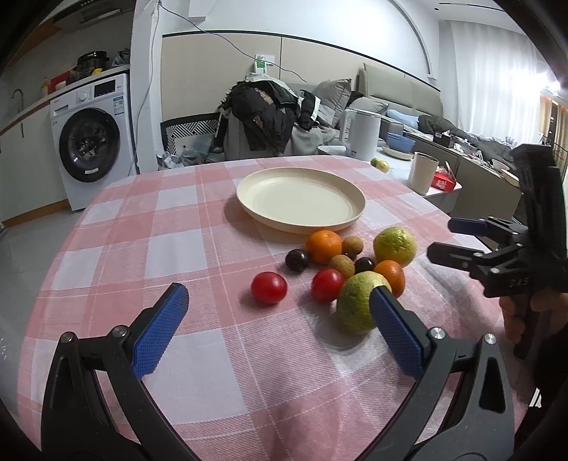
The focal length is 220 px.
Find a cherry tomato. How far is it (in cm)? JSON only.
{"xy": [269, 287], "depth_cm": 19.1}
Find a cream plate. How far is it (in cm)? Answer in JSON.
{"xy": [290, 199], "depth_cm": 36.2}
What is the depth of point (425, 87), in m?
2.31
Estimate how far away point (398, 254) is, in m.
0.21
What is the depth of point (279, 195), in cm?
37.0
